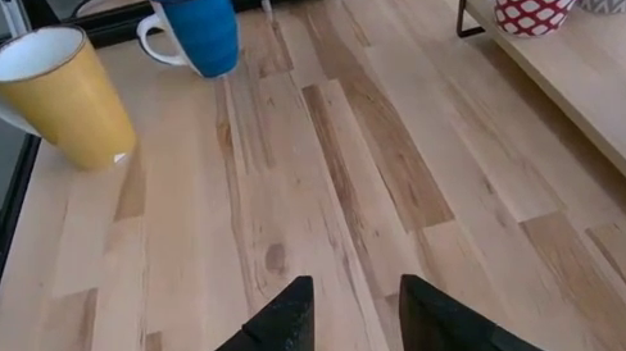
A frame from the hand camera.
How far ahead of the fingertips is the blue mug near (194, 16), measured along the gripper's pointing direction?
Close to 40.3 centimeters.
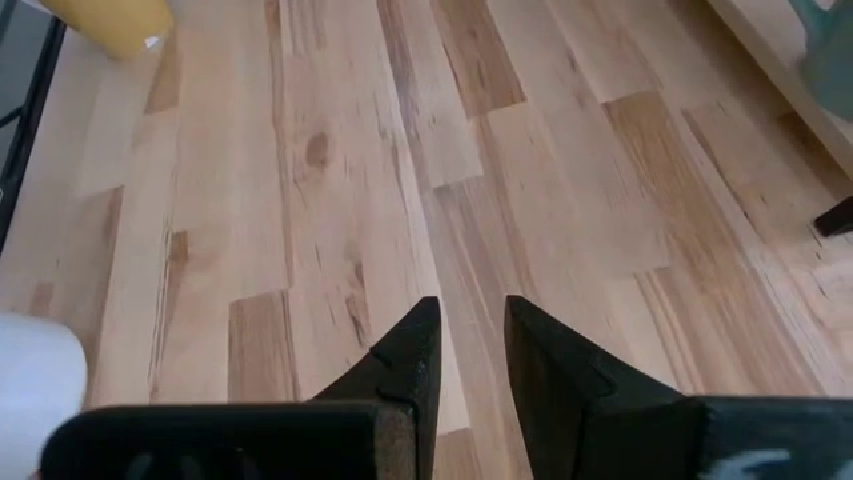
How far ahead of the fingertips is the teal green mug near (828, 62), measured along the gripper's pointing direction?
Close to 12.3 centimeters.
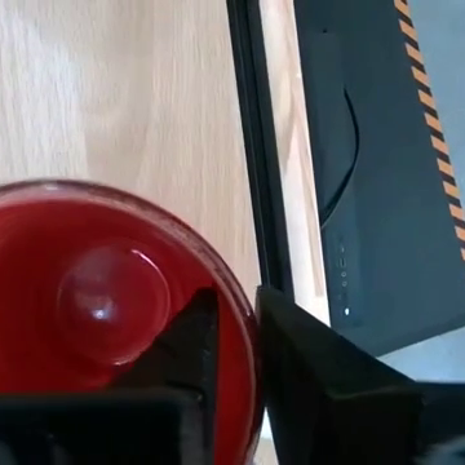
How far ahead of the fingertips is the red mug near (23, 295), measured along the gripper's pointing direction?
Close to 2.6 centimeters.
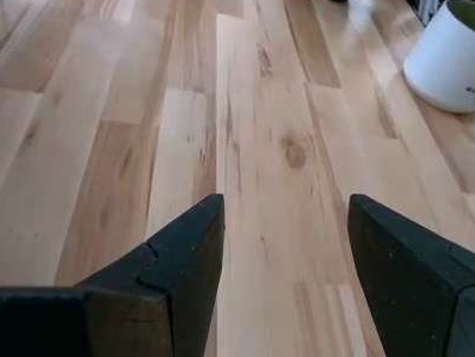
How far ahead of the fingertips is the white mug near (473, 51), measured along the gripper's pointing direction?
Close to 28.5 centimeters.
